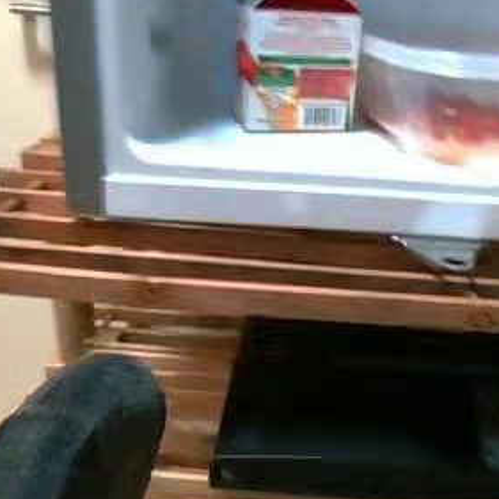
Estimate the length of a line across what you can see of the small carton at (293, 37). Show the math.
Actual span ≈ 7.4 cm
Endpoints: (238, 37), (361, 37)
Apparent span = 361 − 238 = 123 px
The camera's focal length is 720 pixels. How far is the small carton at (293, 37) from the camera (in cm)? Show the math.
Depth = focal length × actual span / apparent span = 720 × 7.4 / 123 = 43.3 cm
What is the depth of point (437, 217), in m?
0.391
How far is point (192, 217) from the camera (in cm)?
39.8
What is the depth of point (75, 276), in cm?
34.6
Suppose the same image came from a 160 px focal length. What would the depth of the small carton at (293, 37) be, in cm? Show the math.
Depth = focal length × actual span / apparent span = 160 × 7.4 / 123 = 9.6 cm
